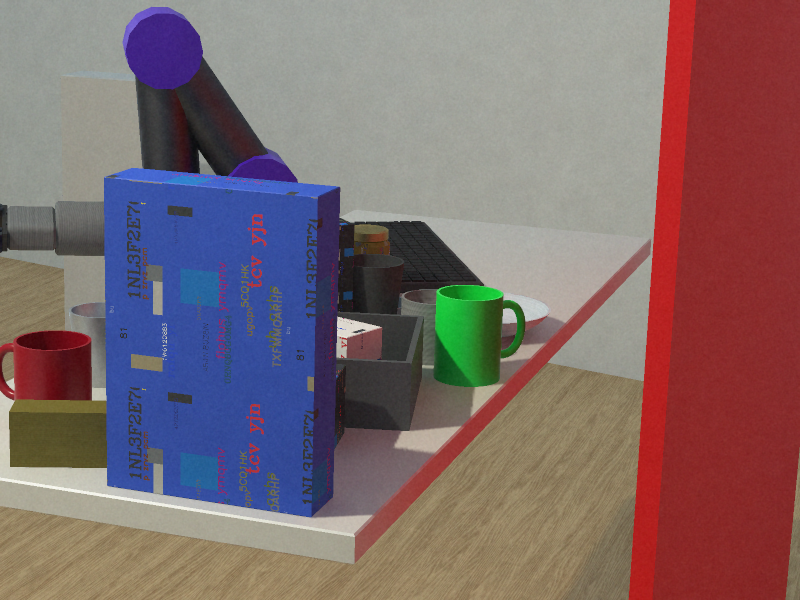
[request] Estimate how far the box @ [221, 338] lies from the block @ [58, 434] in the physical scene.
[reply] 0.7 ft
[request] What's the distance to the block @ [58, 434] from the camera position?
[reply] 5.4 ft
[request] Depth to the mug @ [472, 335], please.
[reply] 6.4 ft
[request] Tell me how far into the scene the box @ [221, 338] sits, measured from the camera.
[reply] 5.0 ft
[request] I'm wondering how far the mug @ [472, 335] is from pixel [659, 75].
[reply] 10.1 ft
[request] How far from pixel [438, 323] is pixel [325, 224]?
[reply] 1.6 ft
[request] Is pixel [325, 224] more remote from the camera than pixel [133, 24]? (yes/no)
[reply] no
